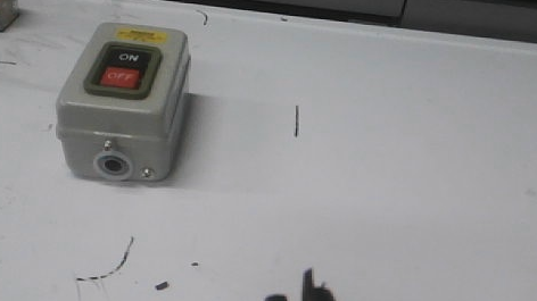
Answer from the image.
Looking at the grey switch box at (123, 99), how wide is it? Tell me briefly. -> Around 7.1 cm, I'd say.
